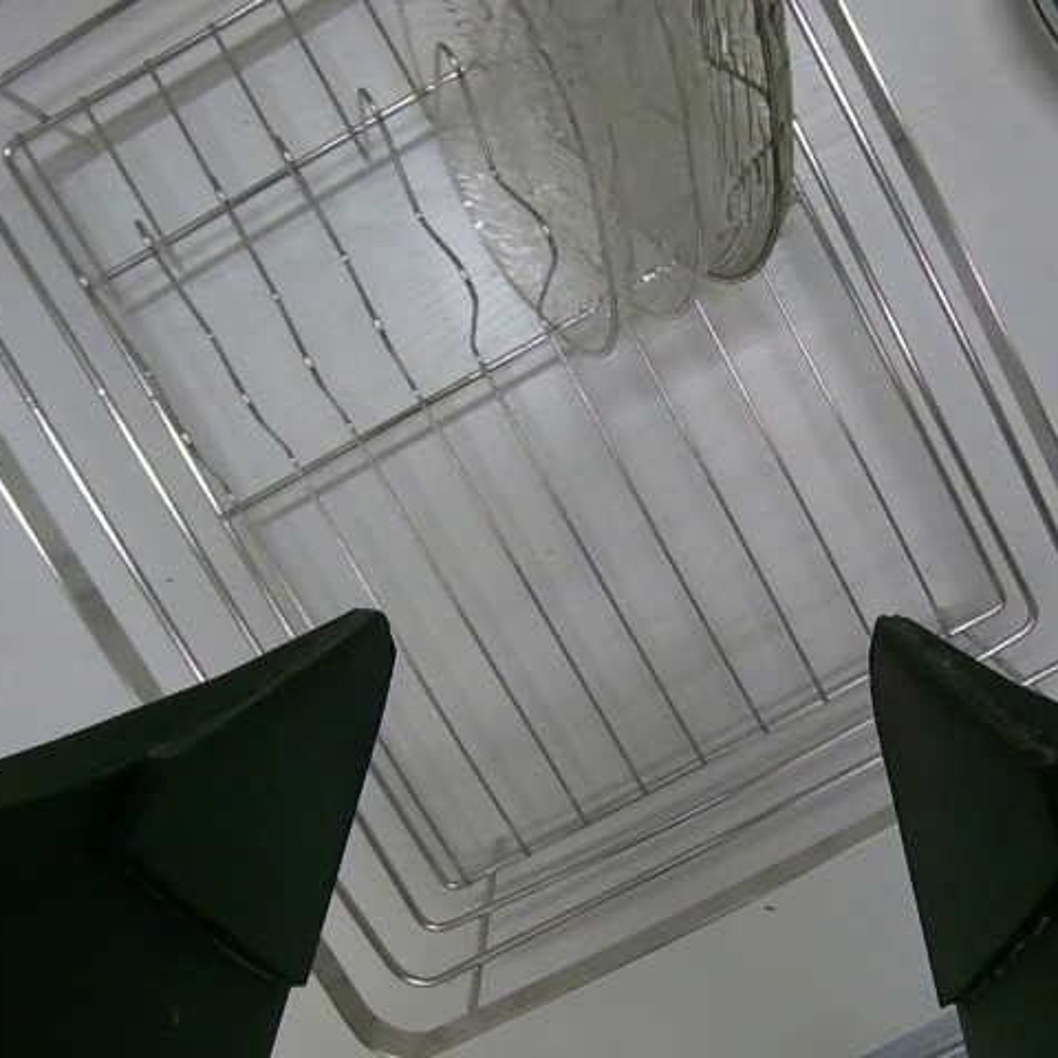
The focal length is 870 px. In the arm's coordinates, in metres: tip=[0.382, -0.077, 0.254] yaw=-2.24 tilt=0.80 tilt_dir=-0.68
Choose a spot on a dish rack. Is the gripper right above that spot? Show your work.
Dish rack: at (283, 406)
Going straight down, the gripper lands at: (641, 528)
Offset right in the picture ~ -0.158 m
Offset up in the picture ~ 0.053 m
Picture right, in the arm's axes = (cos(yaw), sin(yaw)) = (cos(-2.24), sin(-2.24)) = (-0.620, -0.784)
Picture up, in the arm's axes = (-sin(yaw), cos(yaw)) = (0.784, -0.620)
Move = offset right * picture right + offset up * picture up = -0.158 * (-0.620, -0.784) + 0.053 * (0.784, -0.620) = (0.140, 0.091) m
Target = tip + move = (0.382, -0.077) + (0.140, 0.091) = (0.522, 0.014) m
Length of the move = sqrt(0.140**2 + 0.091**2) = 0.167 m
Lined up (within 0.02 m)? 0.167 >= 0.02, so no
